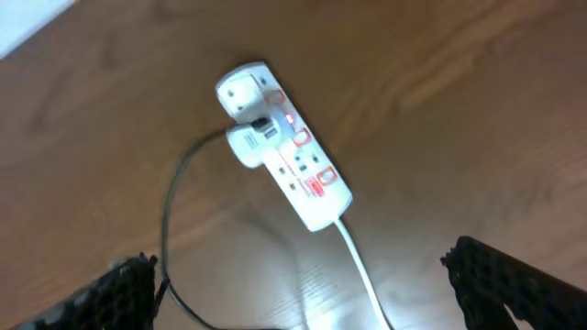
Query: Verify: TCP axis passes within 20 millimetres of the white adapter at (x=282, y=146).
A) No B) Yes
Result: A
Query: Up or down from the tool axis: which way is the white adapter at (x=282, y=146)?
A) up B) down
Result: B
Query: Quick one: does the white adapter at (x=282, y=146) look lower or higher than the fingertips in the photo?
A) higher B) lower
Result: A
